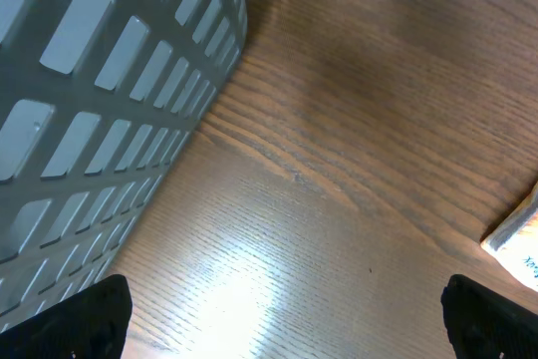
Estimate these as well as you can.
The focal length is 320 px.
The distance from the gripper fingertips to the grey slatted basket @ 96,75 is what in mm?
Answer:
100
